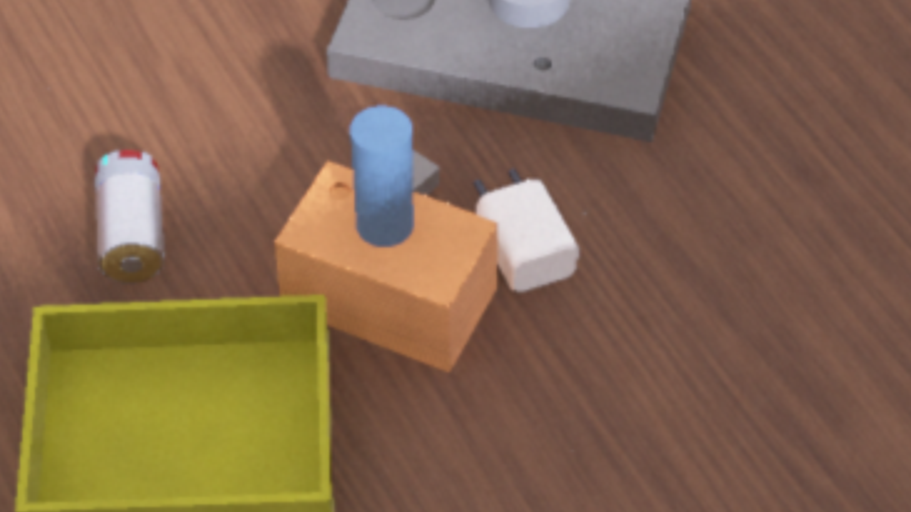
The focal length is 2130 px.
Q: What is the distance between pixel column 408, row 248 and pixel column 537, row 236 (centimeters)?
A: roughly 7.4cm
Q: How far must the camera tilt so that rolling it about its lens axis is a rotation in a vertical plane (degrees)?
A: roughly 52 deg
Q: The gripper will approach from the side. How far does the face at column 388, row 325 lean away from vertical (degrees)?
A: roughly 0 deg
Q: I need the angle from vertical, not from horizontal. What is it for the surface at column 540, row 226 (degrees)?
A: roughly 89 deg
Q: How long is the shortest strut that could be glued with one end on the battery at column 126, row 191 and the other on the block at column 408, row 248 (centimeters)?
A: roughly 6.0cm
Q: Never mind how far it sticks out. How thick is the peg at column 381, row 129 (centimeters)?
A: roughly 2.8cm
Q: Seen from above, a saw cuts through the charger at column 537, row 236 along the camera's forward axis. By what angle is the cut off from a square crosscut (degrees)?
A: roughly 68 deg
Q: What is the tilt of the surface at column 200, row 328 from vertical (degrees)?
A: roughly 0 deg
